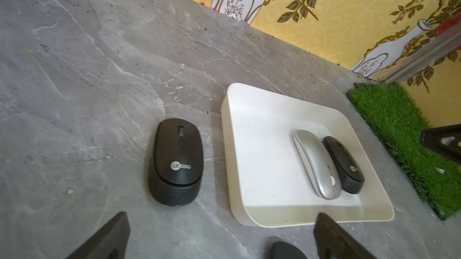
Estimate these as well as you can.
Q1. What advance is still needed to bring the fingertips level with the black mouse at (177, 157)?
[A] 65 mm
[B] 103 mm
[C] 165 mm
A1. B

Q2. If the hand keeps moving straight where it points, how far until the fingertips are level with the white storage box at (274, 199)?
[A] 63 mm
[B] 128 mm
A2. B

Q3. Do I correct left or right to get aligned with the white storage box at (274, 199)?
[A] right
[B] left
A3. A

